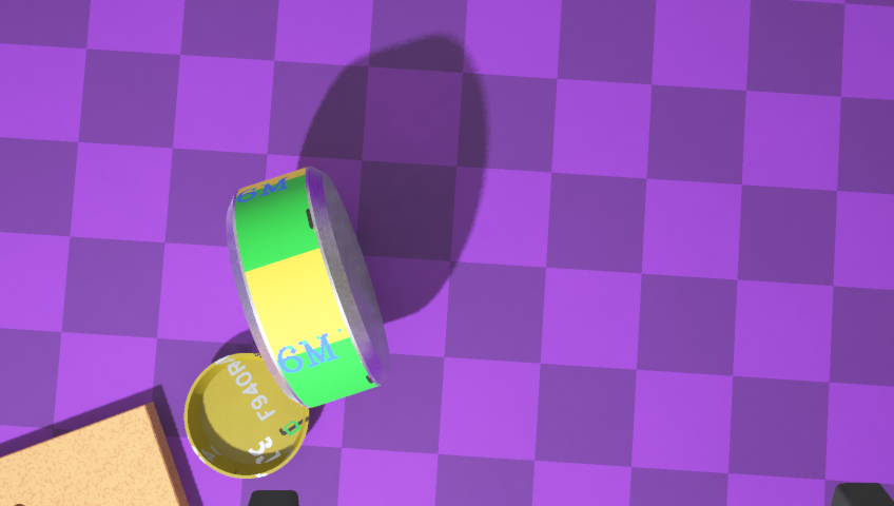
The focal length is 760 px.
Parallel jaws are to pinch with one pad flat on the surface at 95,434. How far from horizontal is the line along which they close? ~90 degrees
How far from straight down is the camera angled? ~3 degrees
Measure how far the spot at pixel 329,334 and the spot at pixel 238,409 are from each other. ~0.099 metres
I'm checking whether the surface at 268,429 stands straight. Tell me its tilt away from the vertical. ~90 degrees
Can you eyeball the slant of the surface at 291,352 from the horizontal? ~29 degrees
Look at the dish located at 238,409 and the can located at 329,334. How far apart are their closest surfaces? ~0.008 metres
